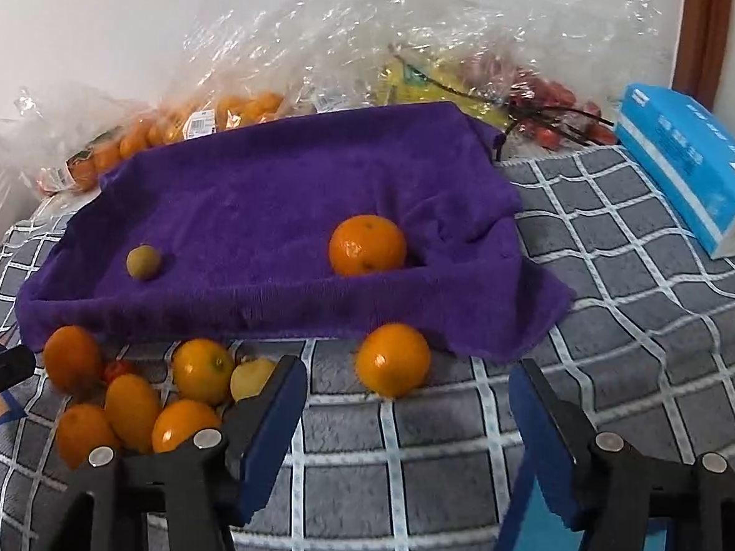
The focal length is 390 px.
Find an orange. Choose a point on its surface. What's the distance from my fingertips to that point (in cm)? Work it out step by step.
Where the fingertips would meet: pixel (410, 371), depth ≈ 12.9 cm
Orange: pixel (393, 354), depth ≈ 16.0 cm
Forward = object depth - fingertip depth = 16.0 - 12.9 = 3.1 cm
Right of the fingertips ≈ -0.7 cm
Down from the fingertips ≈ 0.1 cm
Total distance = sqrt(forward^2 + right^2 + down^2) = sqrt(3.1^2 + (-0.7)^2 + 0.1^2) = 3.2 cm
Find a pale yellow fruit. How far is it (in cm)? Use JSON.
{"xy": [248, 380], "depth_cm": 15.9}
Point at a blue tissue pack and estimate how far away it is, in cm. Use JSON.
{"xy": [717, 185], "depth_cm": 19.2}
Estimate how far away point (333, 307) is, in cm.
18.2
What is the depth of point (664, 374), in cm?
14.6
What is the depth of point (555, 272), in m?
0.217
